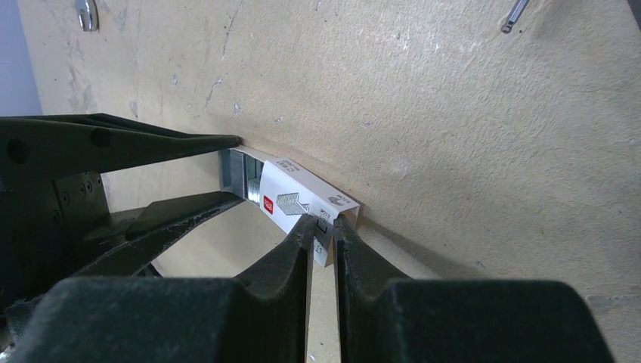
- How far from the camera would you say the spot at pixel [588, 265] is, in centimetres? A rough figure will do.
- Close to 10 cm.
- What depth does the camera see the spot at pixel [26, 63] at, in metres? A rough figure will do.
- Somewhere near 0.50 m.
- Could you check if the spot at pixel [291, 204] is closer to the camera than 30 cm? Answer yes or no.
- yes
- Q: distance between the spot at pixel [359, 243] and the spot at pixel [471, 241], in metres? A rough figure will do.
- Roughly 0.05 m.
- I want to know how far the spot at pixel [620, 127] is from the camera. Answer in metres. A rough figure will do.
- The camera is 0.09 m from the spot at pixel [620, 127].
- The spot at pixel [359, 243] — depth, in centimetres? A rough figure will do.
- Estimated at 10 cm.
